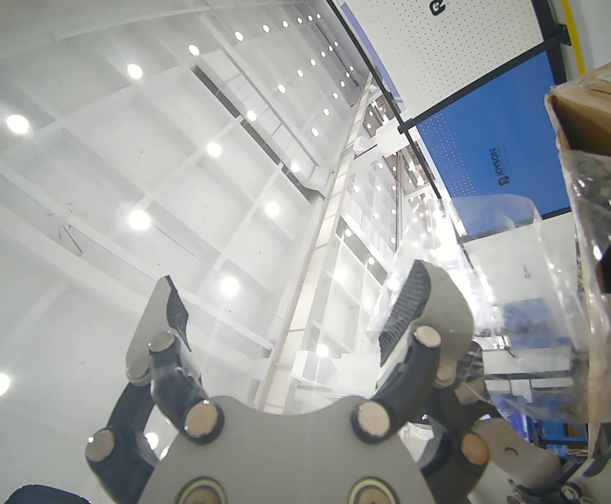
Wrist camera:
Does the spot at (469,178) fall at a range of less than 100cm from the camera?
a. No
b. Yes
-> a
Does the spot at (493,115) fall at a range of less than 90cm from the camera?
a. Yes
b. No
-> b
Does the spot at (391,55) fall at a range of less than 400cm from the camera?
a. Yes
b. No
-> a
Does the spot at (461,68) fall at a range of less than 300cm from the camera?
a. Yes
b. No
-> a
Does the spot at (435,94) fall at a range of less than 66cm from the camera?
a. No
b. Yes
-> a
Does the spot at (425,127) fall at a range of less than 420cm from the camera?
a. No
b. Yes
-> b
